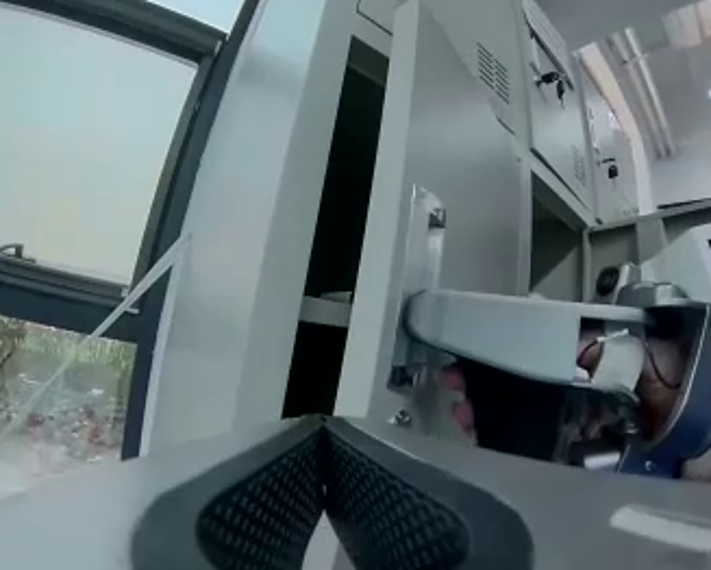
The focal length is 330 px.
> how far is the spot at <196, 166> from the locker near <266, 212> in real life
(in m) Reply in plain English.
Close to 0.748 m.
> Could you estimate how far the spot at <559, 288> is from the camera, in m? Reply in plain English.
The spot at <559, 288> sits about 0.585 m away.
> What is the depth value of the locker near <266, 212>, in m? Reply in plain English.
It's 0.199 m away.
